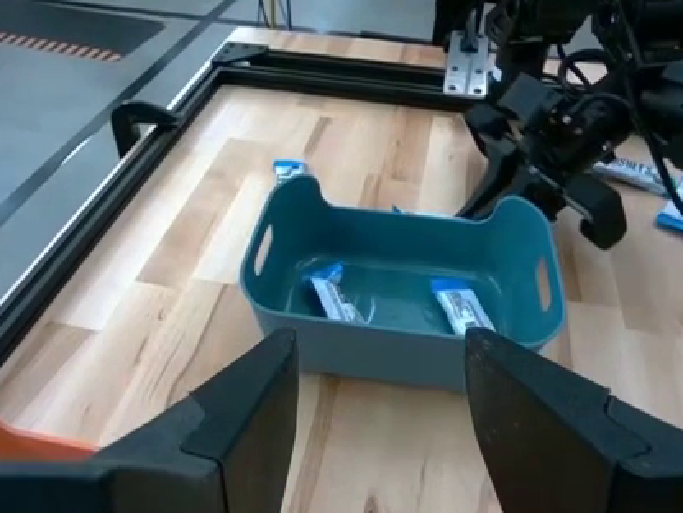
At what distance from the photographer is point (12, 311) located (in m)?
0.389

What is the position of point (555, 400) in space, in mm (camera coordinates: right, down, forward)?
(30, 20, 74)

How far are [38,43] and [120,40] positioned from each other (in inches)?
16.33

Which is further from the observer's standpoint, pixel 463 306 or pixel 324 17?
pixel 324 17

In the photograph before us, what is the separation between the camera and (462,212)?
0.484 meters

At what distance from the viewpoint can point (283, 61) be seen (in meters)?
0.695

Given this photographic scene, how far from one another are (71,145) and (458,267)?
6.683ft

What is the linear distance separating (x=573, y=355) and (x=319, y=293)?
194mm

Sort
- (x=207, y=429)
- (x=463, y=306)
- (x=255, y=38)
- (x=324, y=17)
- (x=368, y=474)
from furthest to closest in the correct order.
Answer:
(x=324, y=17)
(x=255, y=38)
(x=463, y=306)
(x=368, y=474)
(x=207, y=429)

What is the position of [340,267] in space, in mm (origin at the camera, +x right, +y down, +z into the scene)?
(-1, 9, 428)

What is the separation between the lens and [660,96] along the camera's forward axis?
39.0 centimetres

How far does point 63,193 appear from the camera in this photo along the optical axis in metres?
1.853

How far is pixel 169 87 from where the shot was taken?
2390mm

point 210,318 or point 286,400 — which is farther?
point 210,318

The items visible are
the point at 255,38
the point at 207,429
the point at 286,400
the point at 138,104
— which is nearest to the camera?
the point at 207,429

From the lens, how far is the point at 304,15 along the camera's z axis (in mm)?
3005

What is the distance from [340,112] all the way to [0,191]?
67.58 inches

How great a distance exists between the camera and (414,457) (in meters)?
0.336

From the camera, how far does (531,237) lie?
38.9 centimetres

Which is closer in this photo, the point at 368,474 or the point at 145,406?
the point at 368,474

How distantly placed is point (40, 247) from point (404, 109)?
1455mm

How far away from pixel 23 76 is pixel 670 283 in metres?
2.784

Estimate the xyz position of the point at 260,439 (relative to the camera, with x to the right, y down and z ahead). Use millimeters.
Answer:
(-11, 25, 73)
